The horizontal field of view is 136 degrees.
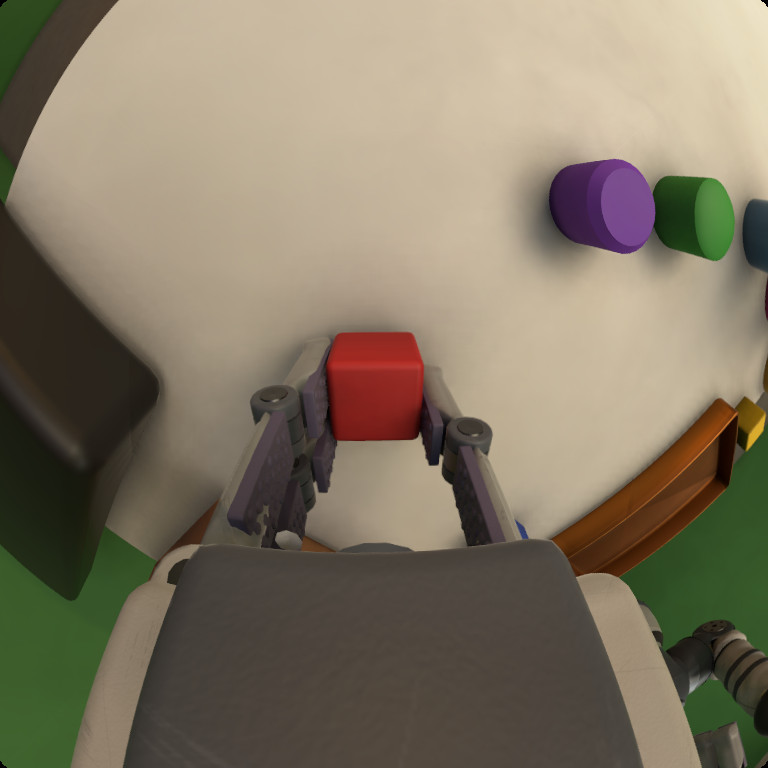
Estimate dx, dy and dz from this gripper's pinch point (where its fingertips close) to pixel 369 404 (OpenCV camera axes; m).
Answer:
(-0.002, -0.001, -0.018)

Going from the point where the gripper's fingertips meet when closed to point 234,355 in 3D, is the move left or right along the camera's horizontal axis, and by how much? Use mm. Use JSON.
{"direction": "left", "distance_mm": 70}

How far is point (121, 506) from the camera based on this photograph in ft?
0.685

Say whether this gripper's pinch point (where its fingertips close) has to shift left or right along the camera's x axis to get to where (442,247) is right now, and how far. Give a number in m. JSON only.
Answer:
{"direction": "right", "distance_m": 0.029}

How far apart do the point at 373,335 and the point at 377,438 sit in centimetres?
4.1

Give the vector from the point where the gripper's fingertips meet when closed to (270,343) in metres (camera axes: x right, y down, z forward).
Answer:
(-0.050, -0.027, 0.014)

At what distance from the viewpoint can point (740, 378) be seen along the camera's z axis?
0.172 meters

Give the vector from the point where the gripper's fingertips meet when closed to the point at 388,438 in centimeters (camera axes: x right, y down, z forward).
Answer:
(0.5, 1.3, -1.0)

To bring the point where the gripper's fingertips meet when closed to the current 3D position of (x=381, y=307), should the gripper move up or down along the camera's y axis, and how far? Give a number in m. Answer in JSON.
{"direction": "up", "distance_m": 0.042}

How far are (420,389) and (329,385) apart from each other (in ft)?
0.104

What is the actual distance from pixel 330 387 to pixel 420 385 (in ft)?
0.102

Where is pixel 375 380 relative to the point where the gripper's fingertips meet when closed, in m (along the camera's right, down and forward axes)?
(0.001, -0.009, -0.022)

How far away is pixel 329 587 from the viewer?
0.061 feet

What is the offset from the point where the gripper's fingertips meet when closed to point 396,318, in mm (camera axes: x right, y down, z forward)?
(9, -37, 11)

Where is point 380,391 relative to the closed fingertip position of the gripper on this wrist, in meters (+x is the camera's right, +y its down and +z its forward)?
(0.002, -0.005, -0.020)

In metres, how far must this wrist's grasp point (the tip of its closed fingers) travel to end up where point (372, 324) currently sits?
0.037

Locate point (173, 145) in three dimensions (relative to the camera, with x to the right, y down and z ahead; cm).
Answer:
(-9.5, -10.7, 9.6)

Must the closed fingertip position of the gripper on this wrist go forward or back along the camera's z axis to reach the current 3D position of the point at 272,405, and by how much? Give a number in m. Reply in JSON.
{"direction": "back", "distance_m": 0.046}

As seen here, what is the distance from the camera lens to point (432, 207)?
0.120m

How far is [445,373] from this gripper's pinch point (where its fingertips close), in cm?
4.4
